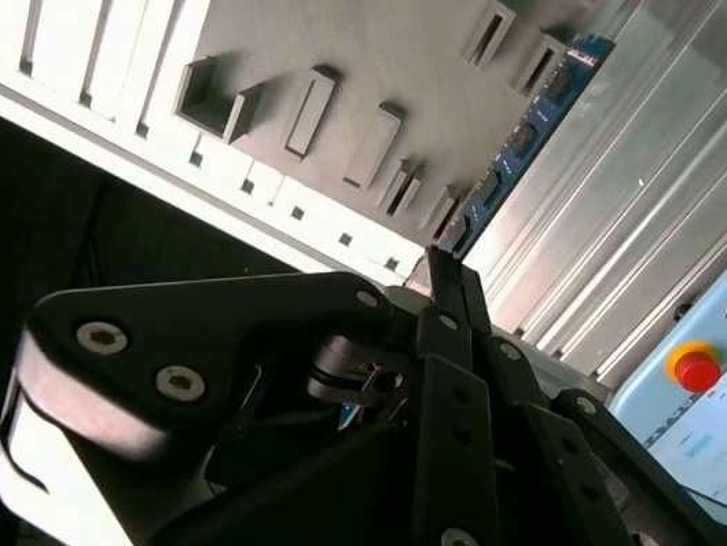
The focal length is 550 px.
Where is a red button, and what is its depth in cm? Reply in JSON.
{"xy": [697, 370], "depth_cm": 38.7}
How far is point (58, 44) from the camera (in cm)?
35.1
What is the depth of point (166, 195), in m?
0.400
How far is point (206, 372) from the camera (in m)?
0.078
